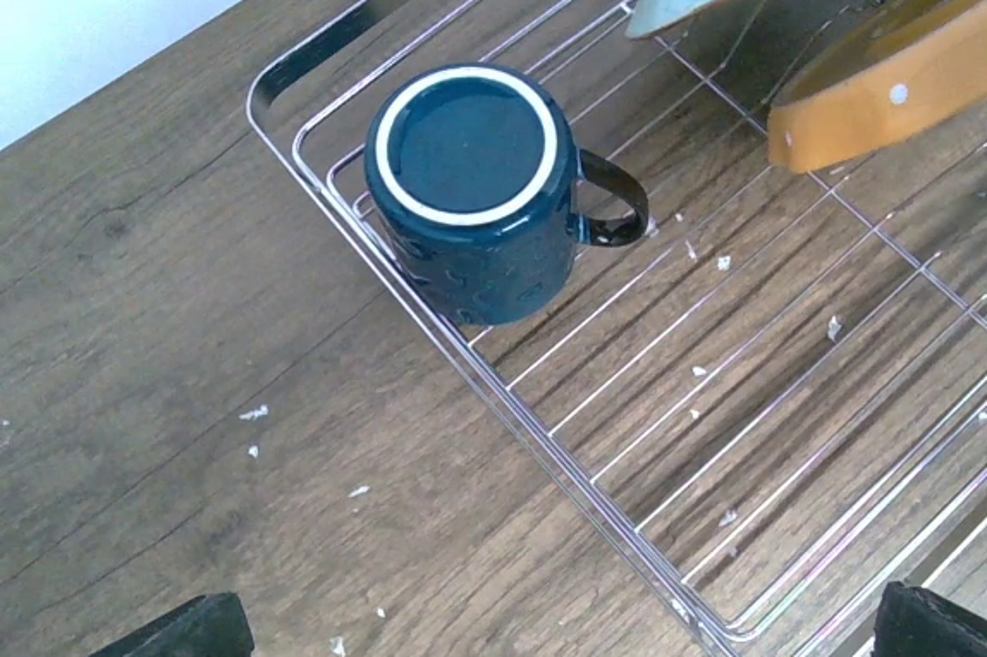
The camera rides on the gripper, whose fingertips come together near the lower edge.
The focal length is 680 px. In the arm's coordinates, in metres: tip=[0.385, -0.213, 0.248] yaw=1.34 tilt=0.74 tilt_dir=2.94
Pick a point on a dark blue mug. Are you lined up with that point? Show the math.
Dark blue mug: at (475, 164)
Going straight down, the gripper lands at: (576, 610)
Error right in the image ~ -0.035 m
Error up in the image ~ 0.164 m
Image right, in the arm's axes = (cos(yaw), sin(yaw)) = (cos(1.34), sin(1.34)) = (0.229, 0.973)
Image up, in the arm's axes = (-sin(yaw), cos(yaw)) = (-0.973, 0.229)
Move = error right * image right + error up * image up = -0.035 * (0.229, 0.973) + 0.164 * (-0.973, 0.229) = (-0.168, 0.004) m
New position = tip + move = (0.385, -0.213) + (-0.168, 0.004) = (0.217, -0.209) m
Distance to move = sqrt((-0.168)**2 + 0.004**2) = 0.168 m
Lined up (within 0.02 m)? 0.168 >= 0.02, so no
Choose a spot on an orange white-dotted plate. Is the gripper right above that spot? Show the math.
Orange white-dotted plate: at (956, 36)
Going straight down, the gripper lands at: (576, 610)
Error right in the image ~ 0.130 m
Error up in the image ~ 0.178 m
Image right, in the arm's axes = (cos(yaw), sin(yaw)) = (cos(1.34), sin(1.34)) = (0.229, 0.973)
Image up, in the arm's axes = (-sin(yaw), cos(yaw)) = (-0.973, 0.229)
Move = error right * image right + error up * image up = 0.130 * (0.229, 0.973) + 0.178 * (-0.973, 0.229) = (-0.143, 0.167) m
New position = tip + move = (0.385, -0.213) + (-0.143, 0.167) = (0.242, -0.046) m
Distance to move = sqrt((-0.143)**2 + 0.167**2) = 0.220 m
Lined up (within 0.02 m)? 0.220 >= 0.02, so no
